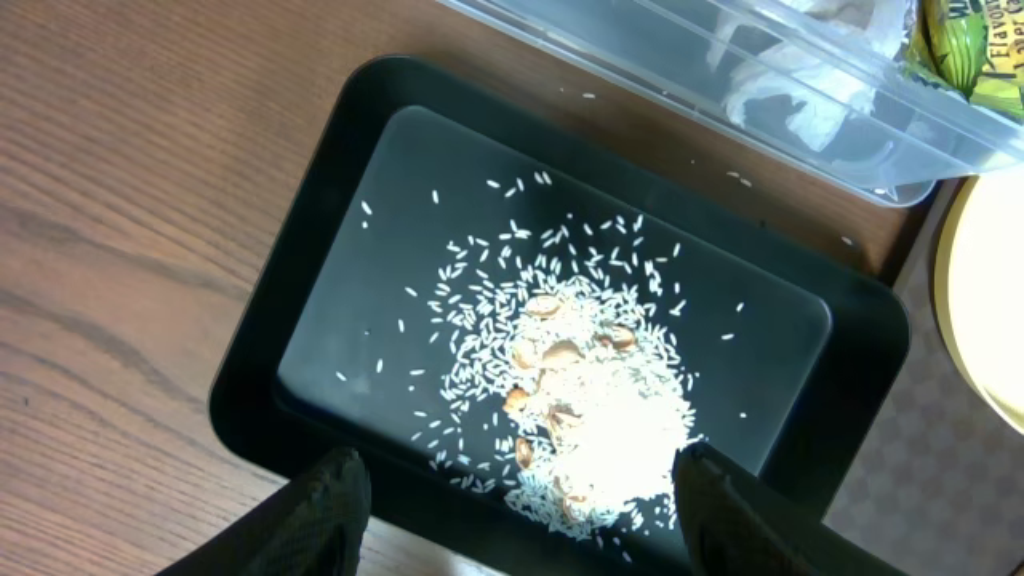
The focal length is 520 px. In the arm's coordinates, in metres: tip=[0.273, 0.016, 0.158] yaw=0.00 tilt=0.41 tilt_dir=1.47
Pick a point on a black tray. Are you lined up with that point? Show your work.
Black tray: pixel (424, 135)
Where the gripper would land: (498, 342)
Offset right in the picture ≈ -0.036 m
Offset up in the picture ≈ 0.102 m
Picture right, in the arm's axes = (cos(yaw), sin(yaw)) = (cos(0.00), sin(0.00)) = (1.000, 0.000)
Picture up, in the arm's axes = (-sin(yaw), cos(yaw)) = (0.000, 1.000)
Move = offset right · picture right + offset up · picture up = -0.036 · (1.000, 0.000) + 0.102 · (0.000, 1.000) = (-0.036, 0.102) m
New position = tip + move = (0.273, 0.016) + (-0.036, 0.102) = (0.237, 0.118) m
Length of the move = √((-0.036)² + 0.102²) = 0.108 m
Lined up (within 0.02 m)? 0.108 ≥ 0.02, so no
